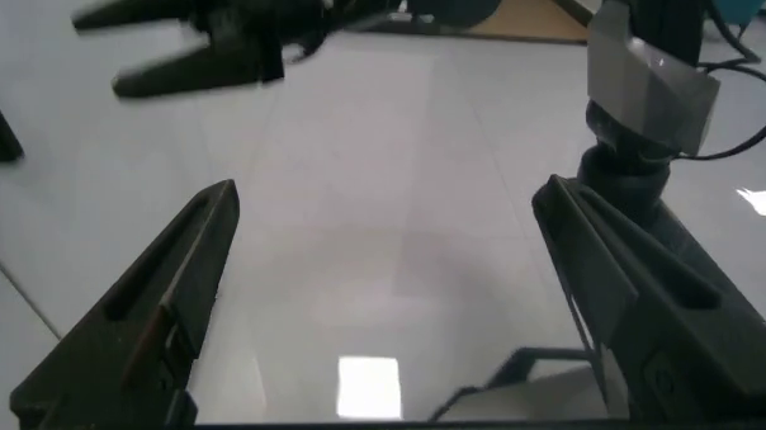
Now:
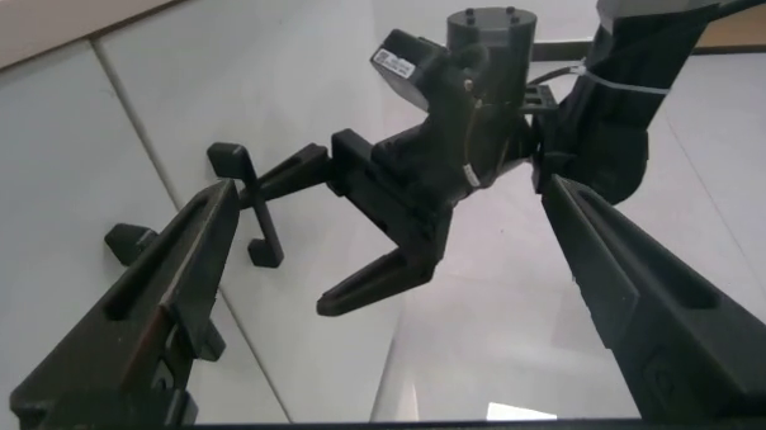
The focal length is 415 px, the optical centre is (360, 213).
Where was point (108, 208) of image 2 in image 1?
out of view
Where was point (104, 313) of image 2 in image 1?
on the gripper
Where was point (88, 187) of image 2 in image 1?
out of view
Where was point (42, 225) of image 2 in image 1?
out of view
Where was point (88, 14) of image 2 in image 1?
out of view
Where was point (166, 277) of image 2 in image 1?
on the gripper
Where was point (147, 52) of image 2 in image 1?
out of view
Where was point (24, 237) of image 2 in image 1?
out of view
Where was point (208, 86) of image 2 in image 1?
out of view
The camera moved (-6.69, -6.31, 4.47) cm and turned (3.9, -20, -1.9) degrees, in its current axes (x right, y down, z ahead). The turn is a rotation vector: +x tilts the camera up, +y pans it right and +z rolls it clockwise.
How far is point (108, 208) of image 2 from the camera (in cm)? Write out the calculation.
Match in image 1: out of view, so can't triangulate
Depth ≈ 19.9 cm
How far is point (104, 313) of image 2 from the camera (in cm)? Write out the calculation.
Match in image 1: it moves with the camera, so can't triangulate
Depth ≈ 8.0 cm
